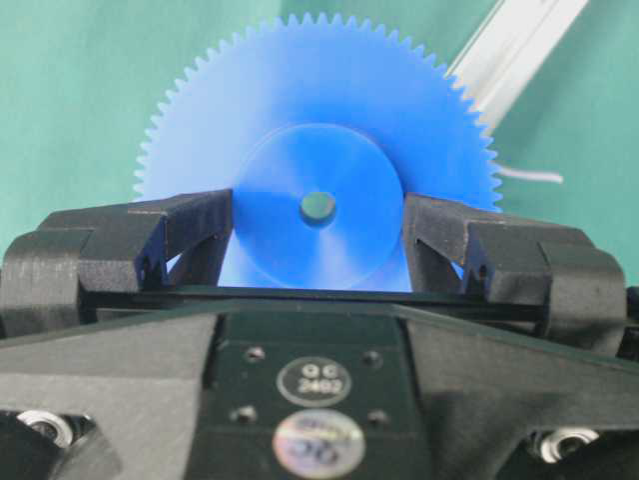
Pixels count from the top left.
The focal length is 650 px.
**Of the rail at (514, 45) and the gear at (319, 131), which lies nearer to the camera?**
The gear

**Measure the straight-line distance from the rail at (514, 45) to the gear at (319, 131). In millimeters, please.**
169 millimeters

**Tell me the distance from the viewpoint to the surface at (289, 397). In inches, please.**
3.2 inches

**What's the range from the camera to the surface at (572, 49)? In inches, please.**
12.2 inches

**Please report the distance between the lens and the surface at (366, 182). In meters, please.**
0.177 meters

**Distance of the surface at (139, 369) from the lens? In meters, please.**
0.087 meters

